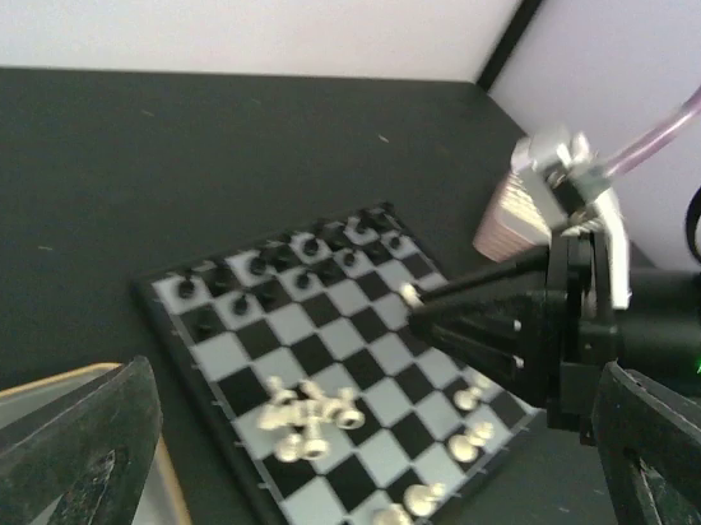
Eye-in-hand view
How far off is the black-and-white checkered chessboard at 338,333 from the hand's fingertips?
around 33.7 centimetres
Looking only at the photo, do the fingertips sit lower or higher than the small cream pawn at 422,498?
higher
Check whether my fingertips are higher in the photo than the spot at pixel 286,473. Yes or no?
yes
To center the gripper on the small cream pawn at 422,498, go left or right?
right
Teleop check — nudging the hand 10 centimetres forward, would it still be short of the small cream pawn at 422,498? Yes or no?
yes
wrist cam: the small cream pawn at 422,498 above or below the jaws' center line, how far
25.4 centimetres down
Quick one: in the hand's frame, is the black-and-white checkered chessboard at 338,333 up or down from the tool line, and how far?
19.7 centimetres down
